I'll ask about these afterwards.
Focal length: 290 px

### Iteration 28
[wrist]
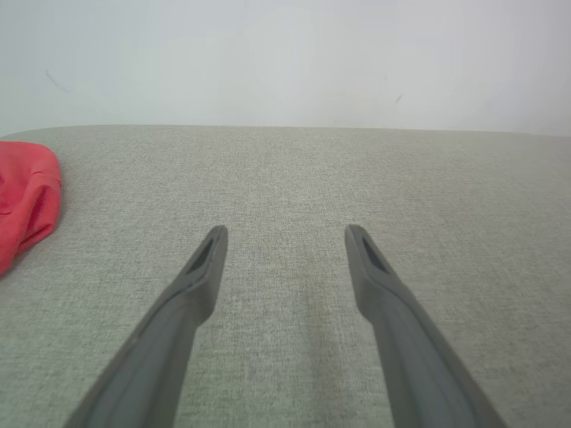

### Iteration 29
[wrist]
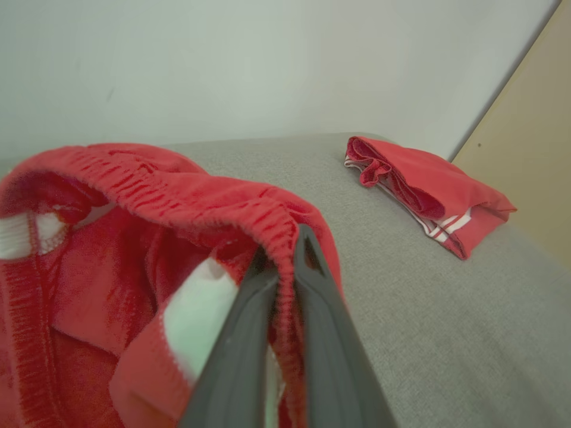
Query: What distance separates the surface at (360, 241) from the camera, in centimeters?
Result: 29.7
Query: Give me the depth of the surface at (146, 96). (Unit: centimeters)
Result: 42.5
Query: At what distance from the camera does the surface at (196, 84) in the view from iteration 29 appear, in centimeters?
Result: 45.6
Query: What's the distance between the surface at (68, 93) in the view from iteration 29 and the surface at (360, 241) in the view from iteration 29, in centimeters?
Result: 40.6
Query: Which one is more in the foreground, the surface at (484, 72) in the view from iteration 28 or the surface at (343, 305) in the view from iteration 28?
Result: surface at (343, 305) in the view from iteration 28
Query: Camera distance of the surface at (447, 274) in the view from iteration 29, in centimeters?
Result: 30.9
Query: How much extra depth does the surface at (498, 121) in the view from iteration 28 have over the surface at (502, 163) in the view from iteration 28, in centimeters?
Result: 26.3
